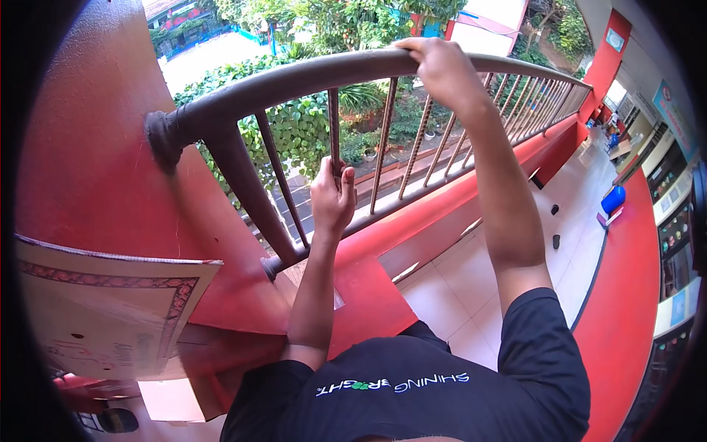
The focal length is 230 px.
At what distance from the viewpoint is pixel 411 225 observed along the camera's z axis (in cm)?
71.7

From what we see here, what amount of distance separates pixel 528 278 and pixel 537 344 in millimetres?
89

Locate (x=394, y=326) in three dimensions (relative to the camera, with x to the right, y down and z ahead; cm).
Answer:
(8.5, 28.3, 54.7)

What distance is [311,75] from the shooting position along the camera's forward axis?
0.210 meters

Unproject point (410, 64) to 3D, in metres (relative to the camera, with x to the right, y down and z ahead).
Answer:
(0.067, -0.212, 0.252)

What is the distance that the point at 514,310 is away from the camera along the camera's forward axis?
8.55 inches

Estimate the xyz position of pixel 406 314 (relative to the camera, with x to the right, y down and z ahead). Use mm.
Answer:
(121, 261, 579)

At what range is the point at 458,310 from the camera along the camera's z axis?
5.426 ft

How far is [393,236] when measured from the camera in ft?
2.246

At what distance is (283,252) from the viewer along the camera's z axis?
1.595 ft

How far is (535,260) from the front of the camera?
230mm

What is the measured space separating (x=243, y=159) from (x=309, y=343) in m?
0.329

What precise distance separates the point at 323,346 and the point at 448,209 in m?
0.617

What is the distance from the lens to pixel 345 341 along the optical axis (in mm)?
522

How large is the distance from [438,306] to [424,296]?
0.148 metres

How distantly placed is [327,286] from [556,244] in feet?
9.422

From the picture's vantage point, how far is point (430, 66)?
203 mm
